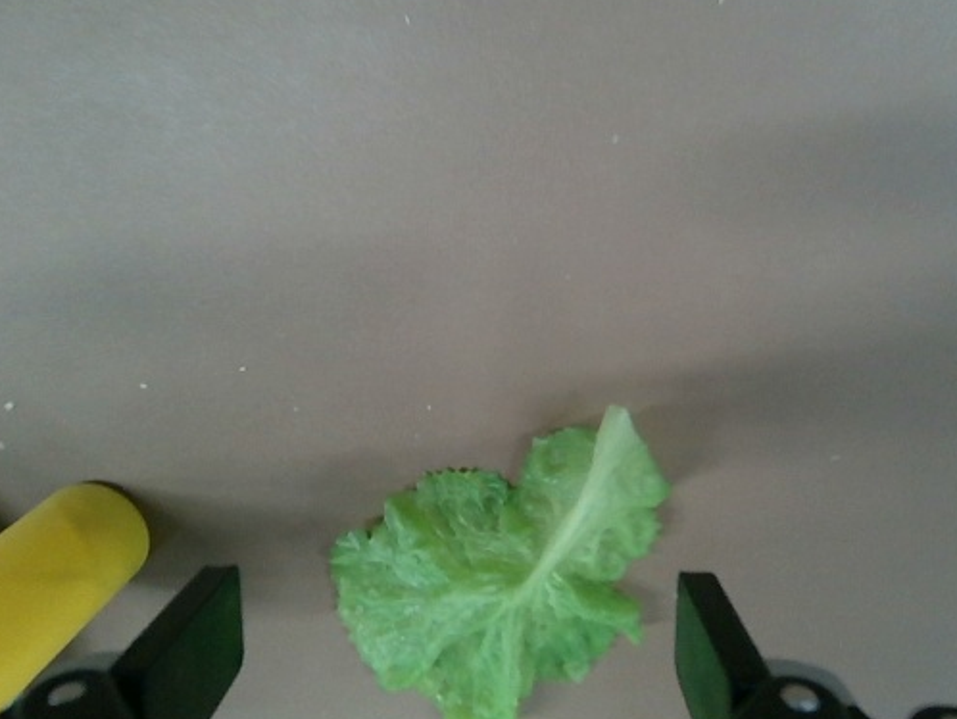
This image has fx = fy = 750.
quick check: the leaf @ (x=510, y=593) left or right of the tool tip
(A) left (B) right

B

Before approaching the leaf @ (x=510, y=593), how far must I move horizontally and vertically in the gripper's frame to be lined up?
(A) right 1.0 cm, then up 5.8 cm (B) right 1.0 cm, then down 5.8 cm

B

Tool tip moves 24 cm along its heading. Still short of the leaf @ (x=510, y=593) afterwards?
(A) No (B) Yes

A

